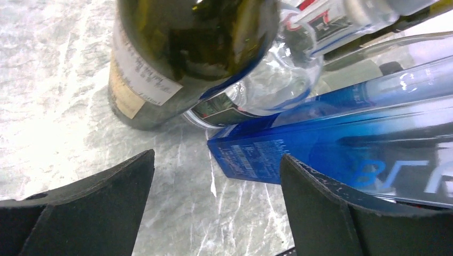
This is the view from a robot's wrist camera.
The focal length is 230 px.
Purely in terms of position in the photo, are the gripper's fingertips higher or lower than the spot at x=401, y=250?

higher

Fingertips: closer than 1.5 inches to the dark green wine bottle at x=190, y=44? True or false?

false

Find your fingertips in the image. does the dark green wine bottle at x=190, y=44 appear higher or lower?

higher

